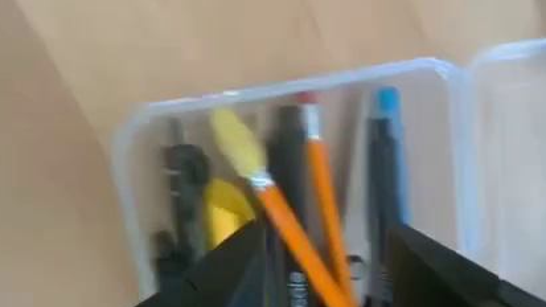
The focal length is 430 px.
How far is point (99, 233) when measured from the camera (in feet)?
0.469

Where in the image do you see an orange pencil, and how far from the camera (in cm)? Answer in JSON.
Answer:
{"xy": [324, 187], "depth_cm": 15.8}

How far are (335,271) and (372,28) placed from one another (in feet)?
0.320

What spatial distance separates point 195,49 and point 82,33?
0.116ft

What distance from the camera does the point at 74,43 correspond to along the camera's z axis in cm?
13.6

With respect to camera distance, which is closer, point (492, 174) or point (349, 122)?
point (349, 122)

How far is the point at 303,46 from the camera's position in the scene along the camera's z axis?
0.537 feet

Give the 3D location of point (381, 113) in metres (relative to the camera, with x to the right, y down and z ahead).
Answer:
(0.045, -0.016, 0.175)

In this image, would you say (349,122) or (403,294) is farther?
(349,122)

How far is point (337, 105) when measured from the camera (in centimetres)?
17.1

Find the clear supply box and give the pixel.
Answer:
(287,89)

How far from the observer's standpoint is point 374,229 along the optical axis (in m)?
0.176

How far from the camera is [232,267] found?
0.075m

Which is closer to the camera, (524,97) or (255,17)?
(255,17)

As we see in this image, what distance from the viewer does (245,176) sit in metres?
0.150

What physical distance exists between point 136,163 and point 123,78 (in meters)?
0.028

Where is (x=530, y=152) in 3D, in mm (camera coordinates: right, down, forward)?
(132, 0, 214)

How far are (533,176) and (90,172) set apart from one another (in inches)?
8.20

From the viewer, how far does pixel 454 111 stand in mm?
193
